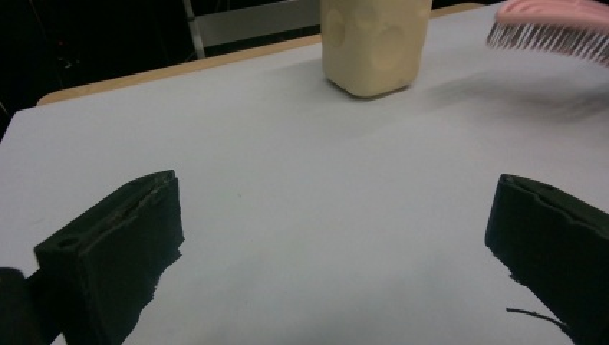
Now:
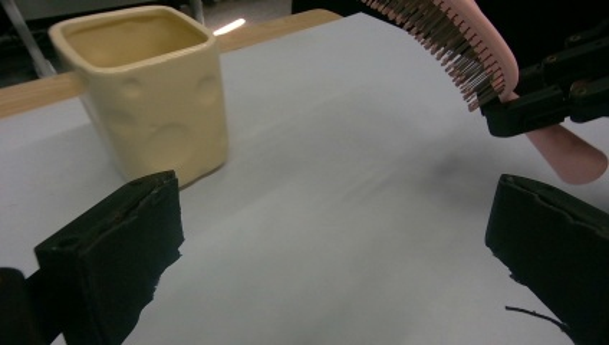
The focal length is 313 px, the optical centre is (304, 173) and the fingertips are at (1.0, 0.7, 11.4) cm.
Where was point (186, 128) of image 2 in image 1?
[402, 34]
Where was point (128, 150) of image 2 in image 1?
[362, 45]
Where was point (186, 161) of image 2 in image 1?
[393, 68]
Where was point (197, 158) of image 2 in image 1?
[400, 68]
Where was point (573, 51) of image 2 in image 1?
out of view
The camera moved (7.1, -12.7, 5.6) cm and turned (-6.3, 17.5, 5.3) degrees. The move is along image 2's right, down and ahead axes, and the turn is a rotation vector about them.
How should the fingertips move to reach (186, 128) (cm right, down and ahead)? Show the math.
Same point in image 1: (402, 34)
Lens distortion: small
Corrected for the turn = (402, 34) rotated by (6.3, -17.5, -5.3) degrees = (291, -7)
Shift in y = -7 − 128 = -135 px
Pixels from centre = -7 − 173 = -180 px
Depth = (focal length × move down − pixels from centre × move ahead) ÷ shift = (313 × (-12.7) − (-180) × 5.6) ÷ (-135) = (-3975.1 − (-1008)) ÷ (-135) = -2967.1 ÷ (-135) = 22.0 cm
Right of the camera = (x − centre x) × depth ÷ focal length = (186 − 304) × 22.0 ÷ 313 = -8.3 cm
Down from the camera = (y − centre y) × depth ÷ focal length = (128 − 173) × 22.0 ÷ 313 = -3.2 cm
Offset = (right, down, depth) − fingertips = (-8.3, -3.2, 22.0) − (1.0, 0.7, 11.4) = (-9.3, -3.9, 10.6) cm
Between the fingers? no
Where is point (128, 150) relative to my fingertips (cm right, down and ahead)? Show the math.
Same point in image 1: (362, 45)
Lens distortion: small
Corrected for the turn = (362, 45) rotated by (6.3, -17.5, -5.3) degrees = (252, 3)
Shift in y = 3 − 150 = -147 px
Pixels from centre = 3 − 173 = -170 px
Depth = (focal length × move down − pixels from centre × move ahead) ÷ shift = (313 × (-12.7) − (-170) × 5.6) ÷ (-147) = (-3975.1 − (-952)) ÷ (-147) = -3023.1 ÷ (-147) = 20.6 cm
Right of the camera = (x − centre x) × depth ÷ focal length = (128 − 304) × 20.6 ÷ 313 = -11.6 cm
Down from the camera = (y − centre y) × depth ÷ focal length = (150 − 173) × 20.6 ÷ 313 = -1.5 cm
Offset = (right, down, depth) − fingertips = (-11.6, -1.5, 20.6) − (1.0, 0.7, 11.4) = (-12.6, -2.2, 9.2) cm
Between the fingers? no
